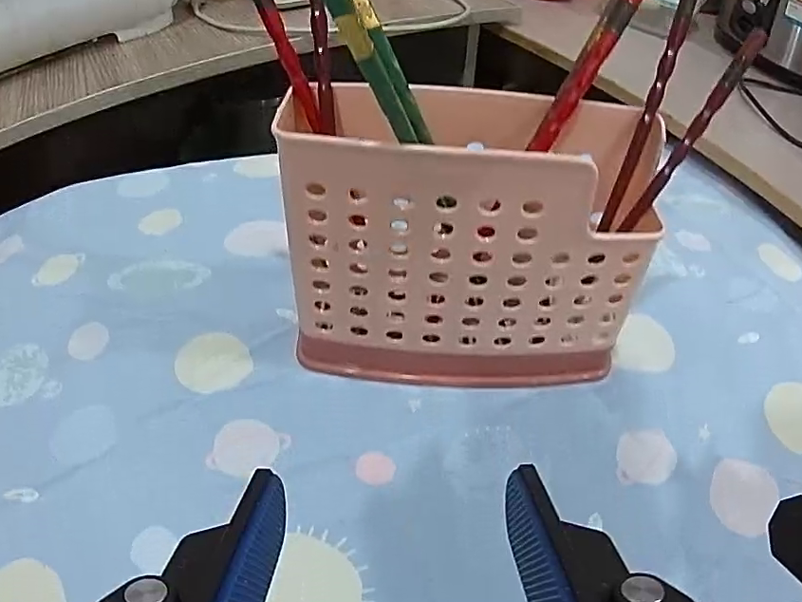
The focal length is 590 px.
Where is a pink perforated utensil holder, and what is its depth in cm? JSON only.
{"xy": [456, 261], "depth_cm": 26.7}
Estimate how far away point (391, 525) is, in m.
0.267
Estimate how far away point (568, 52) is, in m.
0.614
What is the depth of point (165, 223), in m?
0.421
